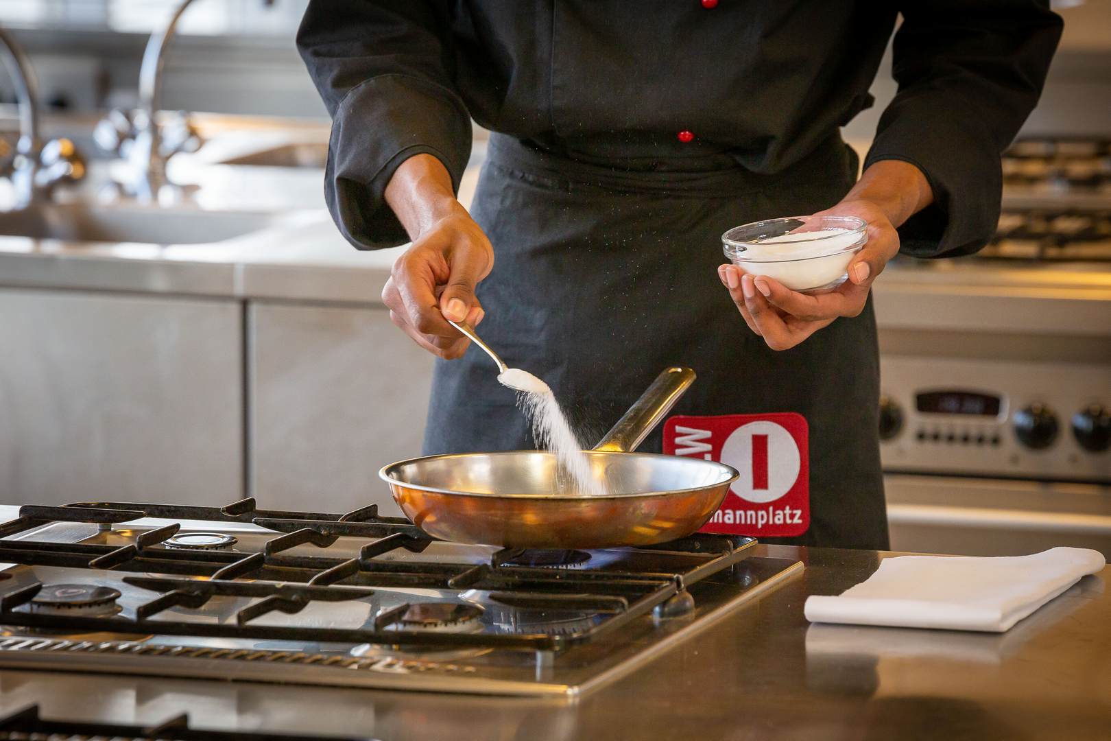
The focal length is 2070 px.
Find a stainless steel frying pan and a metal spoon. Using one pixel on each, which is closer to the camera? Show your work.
Stainless steel frying pan: at (559, 511), depth ≈ 147.8 cm
Metal spoon: at (505, 370), depth ≈ 179.3 cm
Depths: 147.8 < 179.3
Answer: stainless steel frying pan
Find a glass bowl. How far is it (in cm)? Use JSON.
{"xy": [797, 249], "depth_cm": 172.2}
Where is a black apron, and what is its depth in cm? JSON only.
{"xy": [658, 311], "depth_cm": 200.2}
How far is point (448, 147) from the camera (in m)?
1.937
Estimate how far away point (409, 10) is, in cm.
204.6
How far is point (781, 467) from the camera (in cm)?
199.2
